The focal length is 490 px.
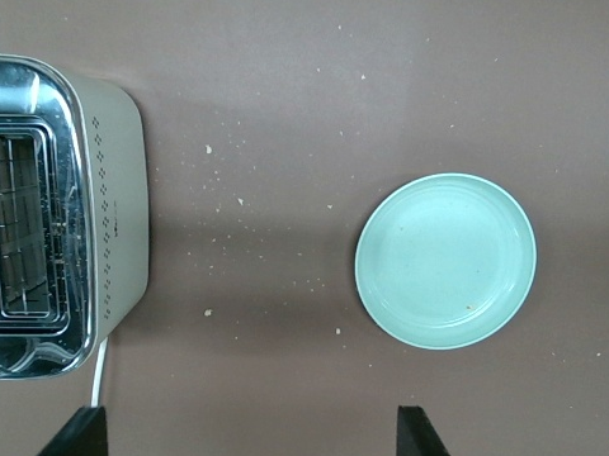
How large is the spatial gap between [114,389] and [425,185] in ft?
1.411

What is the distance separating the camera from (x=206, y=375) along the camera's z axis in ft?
1.885

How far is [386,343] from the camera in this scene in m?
0.576

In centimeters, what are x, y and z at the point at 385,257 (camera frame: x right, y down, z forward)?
(8.9, 3.3, 55.1)

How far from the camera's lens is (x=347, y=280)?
56.0 centimetres

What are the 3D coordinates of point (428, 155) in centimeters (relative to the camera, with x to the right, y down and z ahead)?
(13.3, -7.9, 53.8)

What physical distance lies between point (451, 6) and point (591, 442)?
0.541 m

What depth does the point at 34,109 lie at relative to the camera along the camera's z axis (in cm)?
33.8

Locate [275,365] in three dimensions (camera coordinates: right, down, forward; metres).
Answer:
(-0.034, 0.162, 0.576)

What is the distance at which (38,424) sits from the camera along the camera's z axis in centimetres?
57.7

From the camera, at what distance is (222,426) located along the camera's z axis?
58.8 centimetres

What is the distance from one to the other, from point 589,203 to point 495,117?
0.146 m

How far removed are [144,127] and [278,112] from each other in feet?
0.475

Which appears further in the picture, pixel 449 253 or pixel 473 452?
pixel 473 452

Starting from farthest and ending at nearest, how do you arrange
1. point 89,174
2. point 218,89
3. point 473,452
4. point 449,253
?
1. point 473,452
2. point 449,253
3. point 218,89
4. point 89,174

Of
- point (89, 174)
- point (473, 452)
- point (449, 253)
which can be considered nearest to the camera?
point (89, 174)

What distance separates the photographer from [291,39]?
510mm

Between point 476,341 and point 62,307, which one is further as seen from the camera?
point 476,341

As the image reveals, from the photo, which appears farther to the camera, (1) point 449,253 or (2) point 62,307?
(1) point 449,253

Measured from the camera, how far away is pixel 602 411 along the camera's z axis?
1.980 ft

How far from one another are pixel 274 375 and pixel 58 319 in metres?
0.280

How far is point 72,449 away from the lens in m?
0.123

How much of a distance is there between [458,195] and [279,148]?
201 mm
